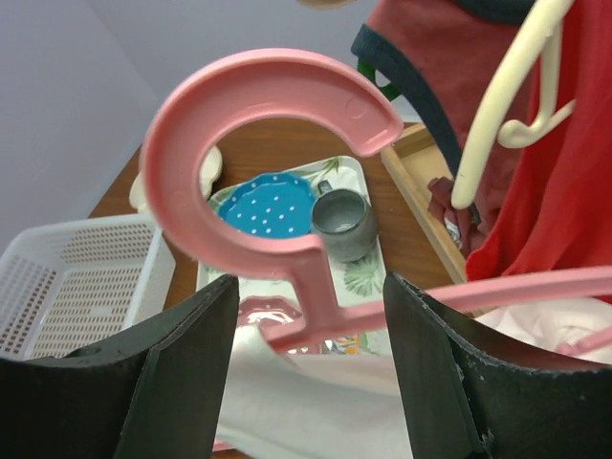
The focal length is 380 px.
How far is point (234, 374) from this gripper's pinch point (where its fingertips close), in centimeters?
6.1

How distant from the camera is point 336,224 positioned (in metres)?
0.56

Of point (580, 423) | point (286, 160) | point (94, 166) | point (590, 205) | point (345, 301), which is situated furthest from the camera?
point (94, 166)

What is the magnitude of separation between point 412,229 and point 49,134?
29.91 inches

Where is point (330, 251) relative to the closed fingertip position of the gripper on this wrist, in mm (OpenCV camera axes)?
(26, 6, 393)

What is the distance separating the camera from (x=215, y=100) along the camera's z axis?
0.325ft

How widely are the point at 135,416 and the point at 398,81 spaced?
8.67 inches

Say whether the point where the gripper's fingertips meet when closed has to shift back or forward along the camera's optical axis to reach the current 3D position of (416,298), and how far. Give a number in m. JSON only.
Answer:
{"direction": "back", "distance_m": 0.039}

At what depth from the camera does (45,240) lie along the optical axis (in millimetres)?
705

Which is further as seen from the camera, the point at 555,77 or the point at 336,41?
the point at 336,41

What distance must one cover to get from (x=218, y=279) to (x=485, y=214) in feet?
0.89

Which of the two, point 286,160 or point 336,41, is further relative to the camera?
point 286,160

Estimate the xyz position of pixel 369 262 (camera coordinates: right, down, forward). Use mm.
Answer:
(84, 41, 568)

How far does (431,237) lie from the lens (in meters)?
0.54

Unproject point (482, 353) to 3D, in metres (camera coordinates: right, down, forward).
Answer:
(0.032, 0.022, 0.071)

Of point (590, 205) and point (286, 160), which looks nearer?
point (590, 205)

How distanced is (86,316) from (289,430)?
0.63 m

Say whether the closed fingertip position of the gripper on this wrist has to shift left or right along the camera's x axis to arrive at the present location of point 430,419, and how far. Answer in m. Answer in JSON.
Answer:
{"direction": "right", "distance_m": 0.030}

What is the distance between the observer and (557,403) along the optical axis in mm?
48

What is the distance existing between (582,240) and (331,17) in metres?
0.54

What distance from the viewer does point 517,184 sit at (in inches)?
9.86

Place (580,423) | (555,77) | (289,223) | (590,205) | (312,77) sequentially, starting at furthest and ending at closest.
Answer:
(289,223) → (590,205) → (555,77) → (312,77) → (580,423)

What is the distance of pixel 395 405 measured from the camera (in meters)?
0.20

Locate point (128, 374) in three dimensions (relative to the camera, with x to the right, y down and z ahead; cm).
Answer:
(-3.1, 2.3, 6.2)

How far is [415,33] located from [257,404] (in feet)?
0.70

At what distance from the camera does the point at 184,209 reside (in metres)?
0.12

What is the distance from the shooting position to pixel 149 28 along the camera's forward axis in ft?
2.63
